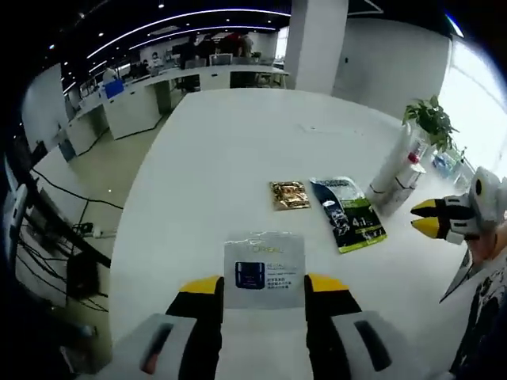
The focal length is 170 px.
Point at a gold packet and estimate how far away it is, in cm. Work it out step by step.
Position in the image: (289, 194)
Endpoints: (273, 196), (306, 193)
Size in the image = √((306 − 273)² + (196 − 193)²) = 33 px
Actual size ≈ 6.0 cm
Distance = focal length × actual size / size in the image = 170 × 6.0 / 33 = 30.9 cm
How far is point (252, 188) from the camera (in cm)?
29.4
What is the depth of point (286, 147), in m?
0.392
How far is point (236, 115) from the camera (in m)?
0.508
